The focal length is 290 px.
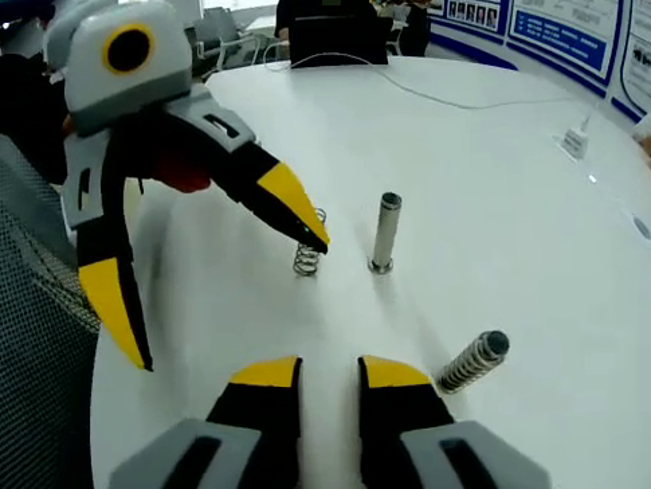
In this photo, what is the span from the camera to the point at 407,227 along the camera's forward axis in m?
0.211

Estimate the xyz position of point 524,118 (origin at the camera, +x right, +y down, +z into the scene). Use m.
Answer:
(0.349, -0.214, 0.370)

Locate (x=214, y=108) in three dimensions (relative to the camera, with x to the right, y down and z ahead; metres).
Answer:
(-0.066, -0.079, 0.144)

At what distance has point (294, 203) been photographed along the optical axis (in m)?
0.132

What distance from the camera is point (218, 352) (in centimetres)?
15.0

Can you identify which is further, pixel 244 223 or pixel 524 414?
pixel 244 223

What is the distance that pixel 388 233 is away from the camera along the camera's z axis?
15.7 centimetres

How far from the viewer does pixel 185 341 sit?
0.153 metres

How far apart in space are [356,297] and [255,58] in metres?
2.212

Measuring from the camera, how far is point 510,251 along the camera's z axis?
0.189 m

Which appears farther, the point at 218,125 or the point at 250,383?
the point at 218,125

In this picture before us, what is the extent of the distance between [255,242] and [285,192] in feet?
0.277

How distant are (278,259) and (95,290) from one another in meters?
0.125

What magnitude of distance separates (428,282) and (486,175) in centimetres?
16.0

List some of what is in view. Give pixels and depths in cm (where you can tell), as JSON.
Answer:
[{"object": "bare pin", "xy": [387, 231], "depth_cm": 15.7}, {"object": "loose spring", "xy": [306, 255]}]

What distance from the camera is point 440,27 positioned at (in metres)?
2.684

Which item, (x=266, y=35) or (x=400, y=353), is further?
(x=266, y=35)

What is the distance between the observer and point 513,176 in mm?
255
